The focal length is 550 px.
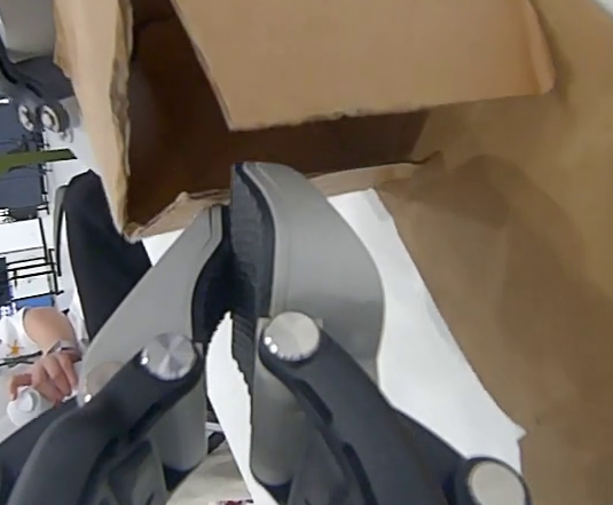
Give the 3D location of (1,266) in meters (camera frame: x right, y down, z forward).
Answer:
(-2.603, 0.116, 4.427)

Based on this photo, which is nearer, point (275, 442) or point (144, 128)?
point (275, 442)

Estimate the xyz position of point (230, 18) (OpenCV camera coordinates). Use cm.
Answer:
(-1.2, -3.6, 8.0)

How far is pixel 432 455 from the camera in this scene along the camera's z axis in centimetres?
7.8

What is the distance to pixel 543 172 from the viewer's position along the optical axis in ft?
0.378

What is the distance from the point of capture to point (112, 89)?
10.6cm

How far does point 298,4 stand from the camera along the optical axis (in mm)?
86

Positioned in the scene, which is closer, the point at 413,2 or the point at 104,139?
the point at 413,2

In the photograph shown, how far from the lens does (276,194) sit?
10.5cm

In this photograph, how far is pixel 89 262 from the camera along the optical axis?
0.697 metres

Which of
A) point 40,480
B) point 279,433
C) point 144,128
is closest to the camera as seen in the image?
point 40,480

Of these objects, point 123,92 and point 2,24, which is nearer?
point 123,92

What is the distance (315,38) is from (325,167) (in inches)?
2.19

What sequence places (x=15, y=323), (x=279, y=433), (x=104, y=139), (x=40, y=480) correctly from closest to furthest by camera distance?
1. (x=40, y=480)
2. (x=279, y=433)
3. (x=104, y=139)
4. (x=15, y=323)

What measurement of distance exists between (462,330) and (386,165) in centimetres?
4.8

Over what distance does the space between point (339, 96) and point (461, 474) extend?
57 mm

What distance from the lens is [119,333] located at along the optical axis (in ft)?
0.304

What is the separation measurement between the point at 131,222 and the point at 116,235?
0.571 meters

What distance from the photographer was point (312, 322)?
3.51 inches

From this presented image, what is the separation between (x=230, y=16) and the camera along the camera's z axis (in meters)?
0.080

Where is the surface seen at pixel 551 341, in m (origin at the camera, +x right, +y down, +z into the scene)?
(0.053, 0.019, 0.124)

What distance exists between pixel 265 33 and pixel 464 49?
39mm

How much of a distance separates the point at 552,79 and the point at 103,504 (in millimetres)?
105
